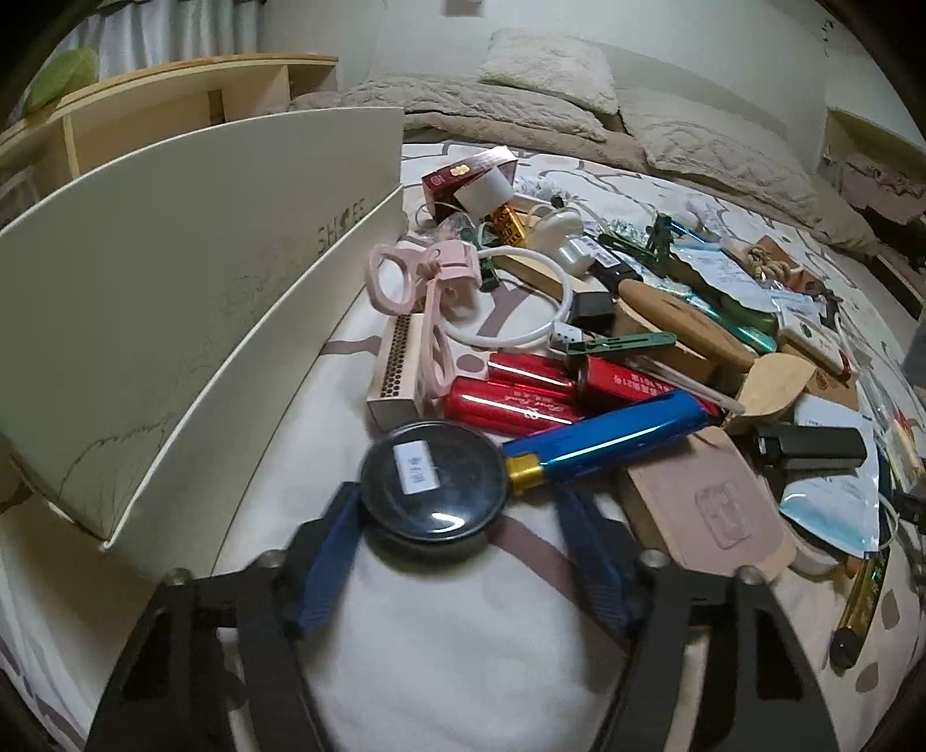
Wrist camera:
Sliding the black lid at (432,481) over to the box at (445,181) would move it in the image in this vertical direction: up.
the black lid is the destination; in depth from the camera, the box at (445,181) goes closer
